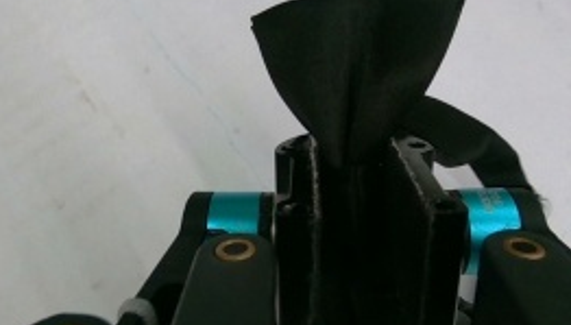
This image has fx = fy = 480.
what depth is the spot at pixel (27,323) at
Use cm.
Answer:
17.0 centimeters.
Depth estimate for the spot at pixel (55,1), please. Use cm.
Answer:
22.4 centimeters.
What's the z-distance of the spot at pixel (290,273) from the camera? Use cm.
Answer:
8.0 centimeters.
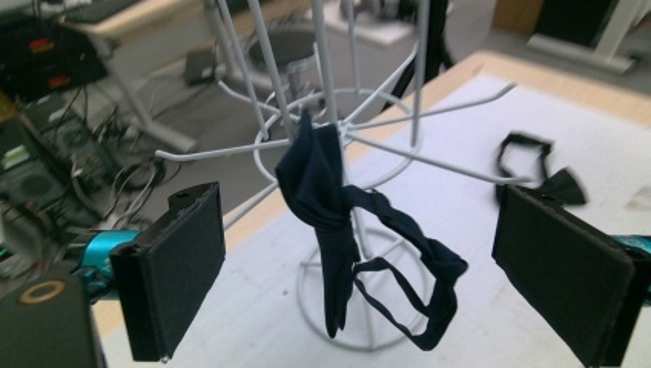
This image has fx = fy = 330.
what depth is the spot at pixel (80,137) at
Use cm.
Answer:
135.8 centimeters.
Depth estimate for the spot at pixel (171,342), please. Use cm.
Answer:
6.6 centimeters.
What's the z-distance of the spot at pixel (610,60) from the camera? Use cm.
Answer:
167.0 centimeters.
